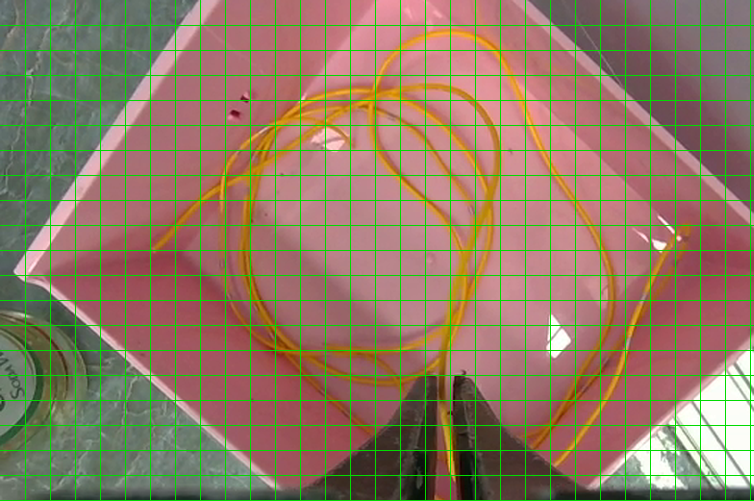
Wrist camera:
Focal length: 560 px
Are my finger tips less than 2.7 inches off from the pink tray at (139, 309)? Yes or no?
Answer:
No.
